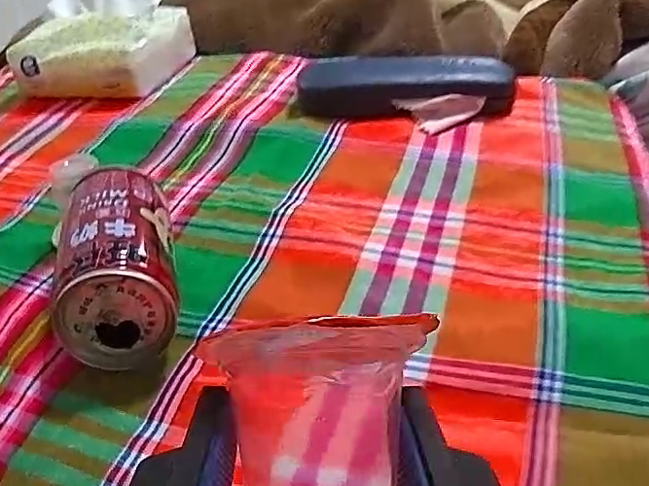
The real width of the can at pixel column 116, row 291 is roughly 4.4 cm.
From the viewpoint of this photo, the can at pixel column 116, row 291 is 20.8 cm away.
